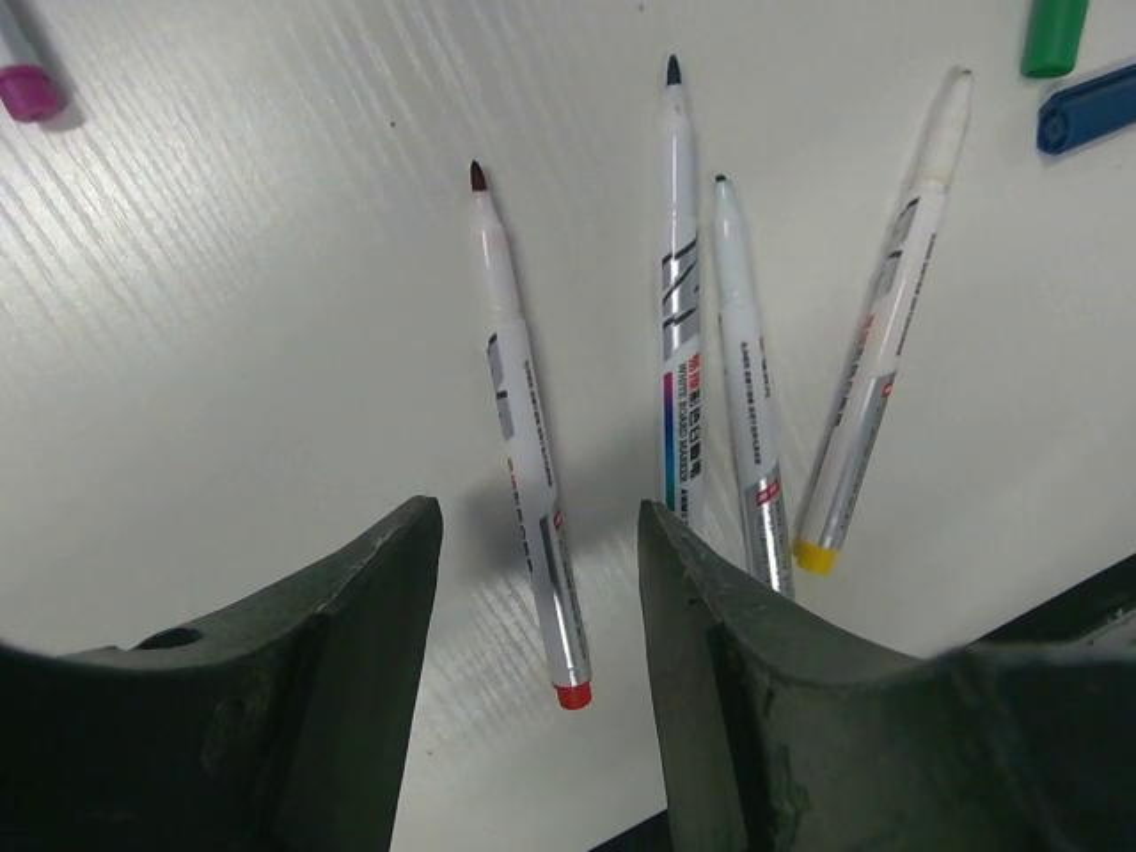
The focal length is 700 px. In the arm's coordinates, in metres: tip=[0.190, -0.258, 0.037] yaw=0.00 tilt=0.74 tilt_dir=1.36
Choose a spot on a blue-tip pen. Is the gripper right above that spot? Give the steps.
Blue-tip pen: pixel (678, 320)
Going straight down, the gripper lands at: (555, 494)
Offset right in the picture ~ 0.030 m
Offset up in the picture ~ 0.042 m
Picture right, in the arm's axes = (cos(yaw), sin(yaw)) = (cos(0.00), sin(0.00)) = (1.000, 0.000)
Picture up, in the arm's axes = (-sin(yaw), cos(yaw)) = (0.000, 1.000)
Move = offset right * picture right + offset up * picture up = 0.030 * (1.000, 0.000) + 0.042 * (0.000, 1.000) = (0.030, 0.042) m
Target = tip + move = (0.190, -0.258) + (0.030, 0.042) = (0.220, -0.216) m
Distance to move = sqrt(0.030**2 + 0.042**2) = 0.052 m
Lined up (within 0.02 m)? 0.052 >= 0.02, so no
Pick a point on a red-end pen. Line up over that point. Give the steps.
Red-end pen: pixel (524, 446)
Going straight down, the gripper lands at: (555, 494)
Offset right in the picture ~ -0.007 m
Offset up in the picture ~ 0.012 m
Picture right, in the arm's axes = (cos(yaw), sin(yaw)) = (cos(0.00), sin(0.00)) = (1.000, 0.000)
Picture up, in the arm's axes = (-sin(yaw), cos(yaw)) = (0.000, 1.000)
Move = offset right * picture right + offset up * picture up = -0.007 * (1.000, 0.000) + 0.012 * (0.000, 1.000) = (-0.007, 0.012) m
Target = tip + move = (0.190, -0.258) + (-0.007, 0.012) = (0.183, -0.246) m
Distance to move = sqrt((-0.007)**2 + 0.012**2) = 0.014 m
Lined up already (within 0.02 m)? 0.014 < 0.02, so yes
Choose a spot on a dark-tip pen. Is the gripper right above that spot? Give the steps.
Dark-tip pen: pixel (746, 391)
Going straight down, the gripper lands at: (555, 494)
Offset right in the picture ~ 0.047 m
Offset up in the picture ~ 0.025 m
Picture right, in the arm's axes = (cos(yaw), sin(yaw)) = (cos(0.00), sin(0.00)) = (1.000, 0.000)
Picture up, in the arm's axes = (-sin(yaw), cos(yaw)) = (0.000, 1.000)
Move = offset right * picture right + offset up * picture up = 0.047 * (1.000, 0.000) + 0.025 * (0.000, 1.000) = (0.047, 0.025) m
Target = tip + move = (0.190, -0.258) + (0.047, 0.025) = (0.237, -0.233) m
Distance to move = sqrt(0.047**2 + 0.025**2) = 0.053 m
Lined up (within 0.02 m)? 0.053 >= 0.02, so no
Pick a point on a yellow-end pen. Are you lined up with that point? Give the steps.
Yellow-end pen: pixel (879, 354)
Going straight down, the gripper lands at: (555, 494)
Offset right in the picture ~ 0.081 m
Offset up in the picture ~ 0.033 m
Picture right, in the arm's axes = (cos(yaw), sin(yaw)) = (cos(0.00), sin(0.00)) = (1.000, 0.000)
Picture up, in the arm's axes = (-sin(yaw), cos(yaw)) = (0.000, 1.000)
Move = offset right * picture right + offset up * picture up = 0.081 * (1.000, 0.000) + 0.033 * (0.000, 1.000) = (0.081, 0.033) m
Target = tip + move = (0.190, -0.258) + (0.081, 0.033) = (0.271, -0.225) m
Distance to move = sqrt(0.081**2 + 0.033**2) = 0.087 m
Lined up (within 0.02 m)? 0.087 >= 0.02, so no
